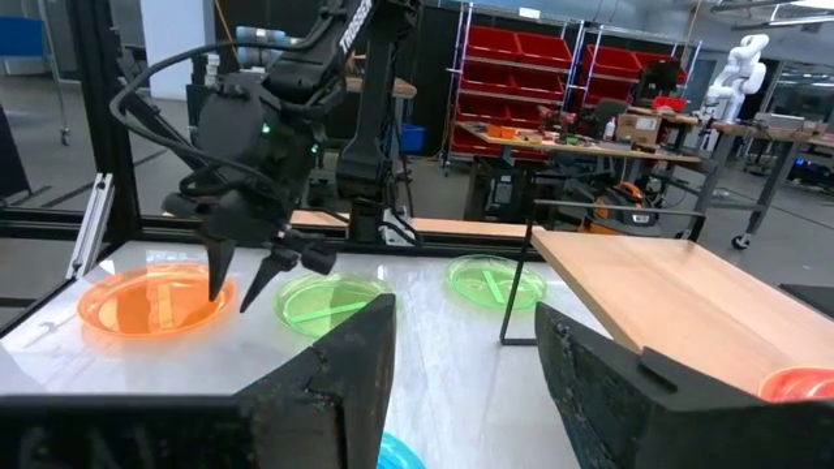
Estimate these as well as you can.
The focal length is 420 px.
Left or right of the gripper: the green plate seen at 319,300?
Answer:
left
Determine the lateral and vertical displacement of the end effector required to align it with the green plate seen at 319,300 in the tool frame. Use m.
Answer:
0.133 left, 0.203 down
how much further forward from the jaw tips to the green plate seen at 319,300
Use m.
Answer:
0.366
